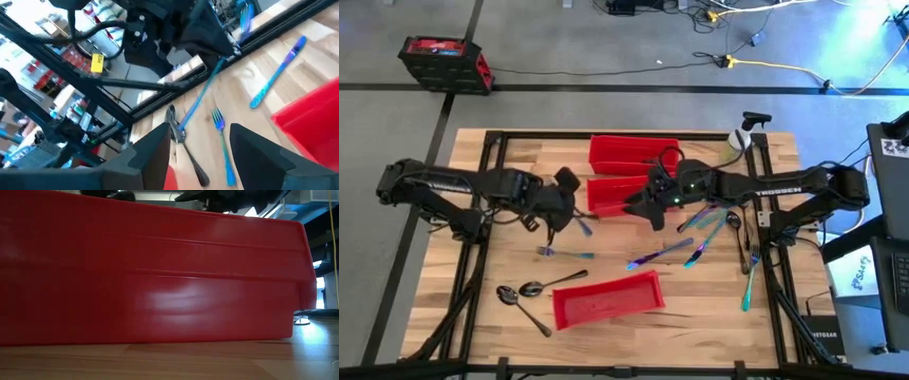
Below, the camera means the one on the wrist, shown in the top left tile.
For the TCP to reach the iridescent blue fork at (223, 143), what translation is needed in the TCP frame?

7.1 centimetres right, 17.1 centimetres down and 24.2 centimetres forward.

Advance the TCP 60 centimetres along its approach direction: would it remain short of the teal handle at (278, 70)? Yes or no?

No.

How should I move, left or right, to get my gripper in line with the teal handle at (278, 70)?

Right.

